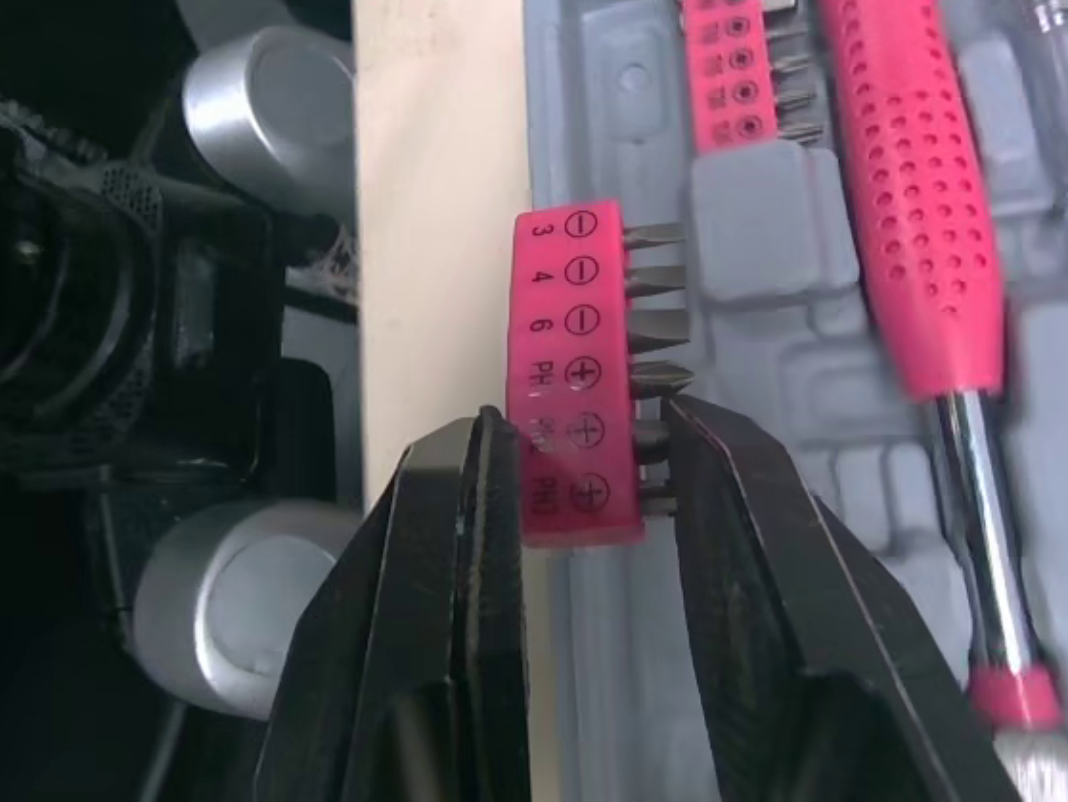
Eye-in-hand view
<question>Suppose the image is a map with north at the top. Is the metal shaft at x=977, y=506 north of the pink screwdriver handle at x=925, y=232?</question>
<answer>no</answer>
<question>If you read the photo like a line of English text, does the pink screwdriver handle at x=925, y=232 come before or after the middle?</question>
<answer>after</answer>
